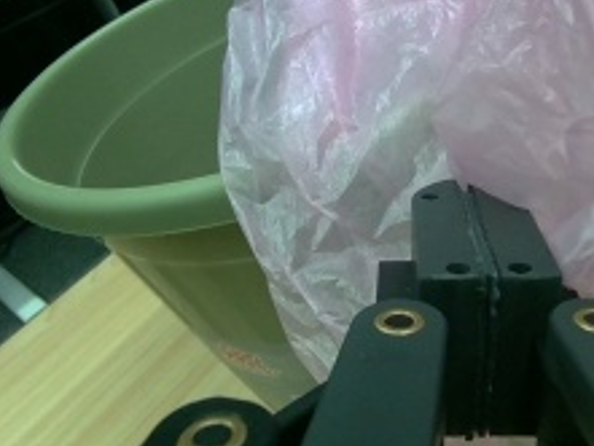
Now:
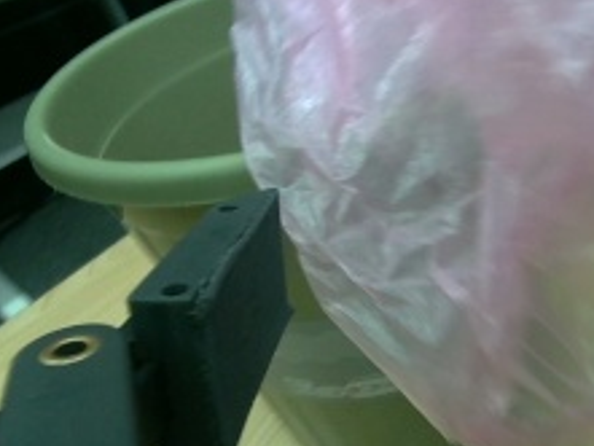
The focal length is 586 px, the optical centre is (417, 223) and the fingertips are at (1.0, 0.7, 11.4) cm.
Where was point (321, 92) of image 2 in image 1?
[315, 98]
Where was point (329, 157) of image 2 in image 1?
[311, 175]
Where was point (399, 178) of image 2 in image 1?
[390, 206]
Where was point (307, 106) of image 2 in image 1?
[297, 112]
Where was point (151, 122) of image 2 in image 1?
[133, 134]
